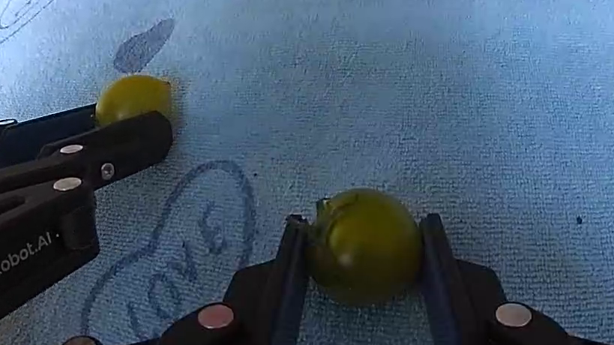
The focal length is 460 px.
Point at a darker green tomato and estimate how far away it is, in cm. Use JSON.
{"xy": [366, 258], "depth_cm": 10.5}
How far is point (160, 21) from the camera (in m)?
0.23
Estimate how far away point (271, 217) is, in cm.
14.2
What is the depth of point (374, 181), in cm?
14.4
